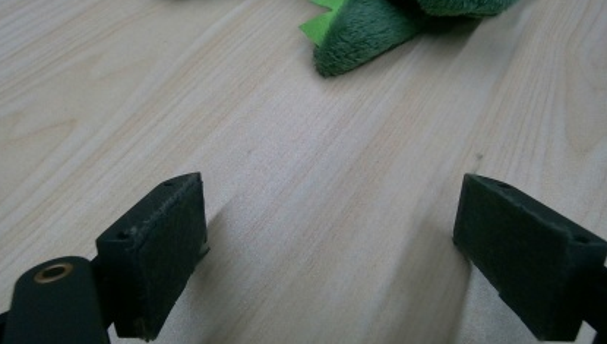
The estimated depth of the spot at 512,233 from the camera is 0.07 metres.
The vector from the spot at 449,63 to the spot at 366,87 has a length of 0.04 metres.
The distance from the camera to the spot at 366,87 is 0.13 metres.
In camera coordinates, the spot at 500,59 has a depth of 0.14 metres.
The camera depth at the spot at 531,223 is 0.07 metres.
Measured from the camera, the spot at 363,147 is 0.12 metres away.
The distance of the spot at 512,233 from the spot at 363,147 is about 0.06 metres.
